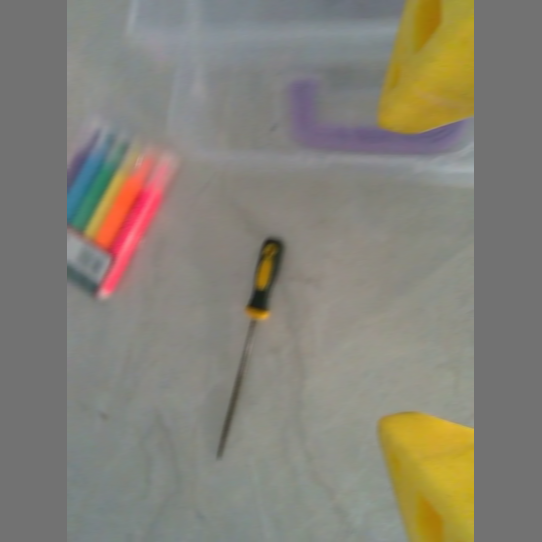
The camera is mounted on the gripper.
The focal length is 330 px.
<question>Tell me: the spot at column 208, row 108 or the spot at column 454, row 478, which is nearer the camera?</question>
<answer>The spot at column 454, row 478</answer>
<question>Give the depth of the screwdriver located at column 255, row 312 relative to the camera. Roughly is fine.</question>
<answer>~10 inches</answer>
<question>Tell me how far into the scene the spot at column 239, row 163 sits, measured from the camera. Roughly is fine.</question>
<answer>~11 inches</answer>
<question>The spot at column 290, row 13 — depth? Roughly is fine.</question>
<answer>~11 inches</answer>
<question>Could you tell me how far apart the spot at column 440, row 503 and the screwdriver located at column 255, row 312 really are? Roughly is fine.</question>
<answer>~7 inches</answer>
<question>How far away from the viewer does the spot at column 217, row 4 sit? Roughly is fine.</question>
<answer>~11 inches</answer>
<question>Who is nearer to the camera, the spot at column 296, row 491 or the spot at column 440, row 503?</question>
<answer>The spot at column 440, row 503</answer>
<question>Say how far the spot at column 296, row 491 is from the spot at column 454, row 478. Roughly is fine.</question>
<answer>~8 inches</answer>
